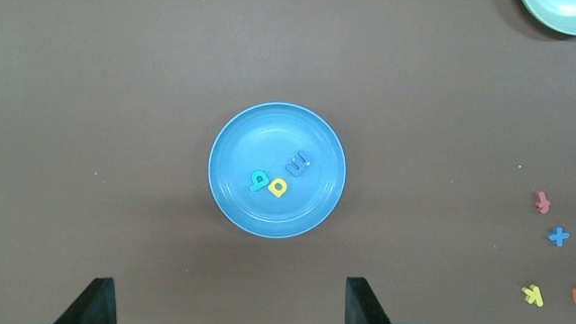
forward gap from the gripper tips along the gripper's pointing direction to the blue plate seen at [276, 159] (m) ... 0.415
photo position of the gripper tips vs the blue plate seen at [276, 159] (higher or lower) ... lower
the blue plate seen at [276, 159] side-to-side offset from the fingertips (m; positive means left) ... -0.040
